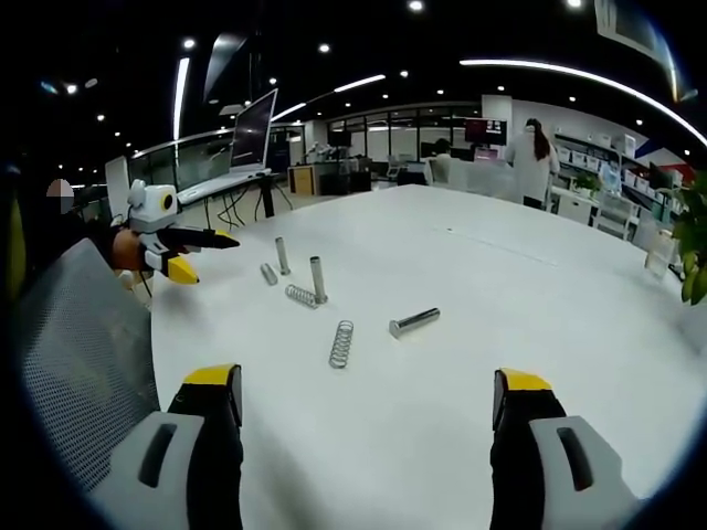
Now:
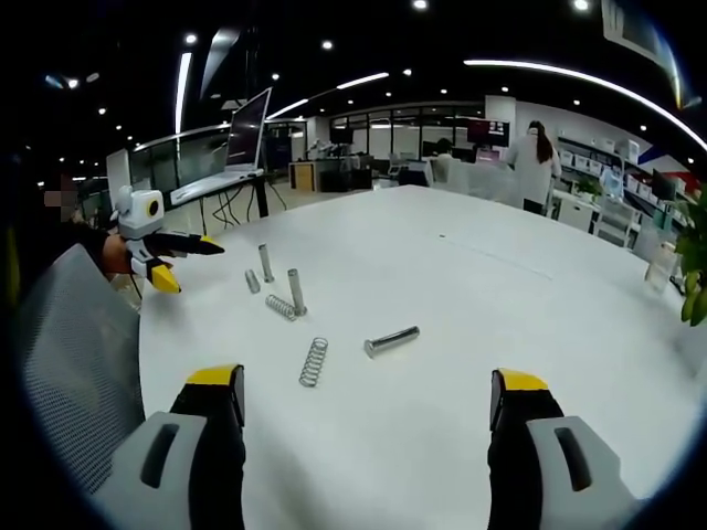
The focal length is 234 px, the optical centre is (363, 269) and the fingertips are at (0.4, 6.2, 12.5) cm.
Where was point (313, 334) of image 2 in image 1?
[337, 318]
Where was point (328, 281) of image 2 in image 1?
[345, 271]
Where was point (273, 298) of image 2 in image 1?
[293, 288]
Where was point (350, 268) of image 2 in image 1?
[365, 260]
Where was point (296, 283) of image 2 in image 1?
[318, 270]
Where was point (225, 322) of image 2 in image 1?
[244, 313]
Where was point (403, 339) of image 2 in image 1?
[426, 319]
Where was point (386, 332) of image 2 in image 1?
[407, 315]
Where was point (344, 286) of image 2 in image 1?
[361, 275]
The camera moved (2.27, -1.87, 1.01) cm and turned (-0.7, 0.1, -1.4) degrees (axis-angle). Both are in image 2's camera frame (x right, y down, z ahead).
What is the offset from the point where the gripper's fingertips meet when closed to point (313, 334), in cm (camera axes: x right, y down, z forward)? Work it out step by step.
Match in image 1: (337, 318)
Lens distortion: too large to triangulate
Estimated depth ≈ 24.3 cm
Right of the camera ≈ -5.4 cm
Down from the camera ≈ 7.0 cm
From the fingertips = (right, down, depth) − fingertips = (-5.4, 7.0, 24.3) − (0.4, 6.2, 12.5) = (-5.8, 0.8, 11.8) cm
Would the fingertips close on that exact spot? no
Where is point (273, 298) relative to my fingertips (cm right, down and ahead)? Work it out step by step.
Match in image 1: (293, 288)
Lens distortion: too large to triangulate
Estimated depth ≈ 28.3 cm
Right of the camera ≈ -11.5 cm
Down from the camera ≈ 3.7 cm
From the fingertips = (right, down, depth) − fingertips = (-11.5, 3.7, 28.3) − (0.4, 6.2, 12.5) = (-11.9, -2.5, 15.8) cm
Would the fingertips close on that exact spot? no
